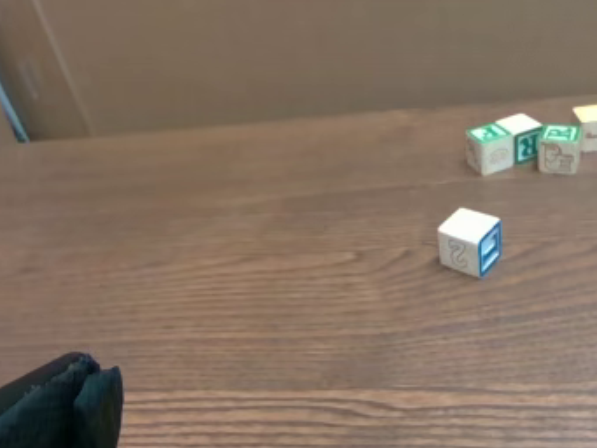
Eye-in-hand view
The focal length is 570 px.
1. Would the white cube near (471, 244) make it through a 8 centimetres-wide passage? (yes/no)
yes
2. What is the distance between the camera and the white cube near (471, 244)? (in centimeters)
35.3
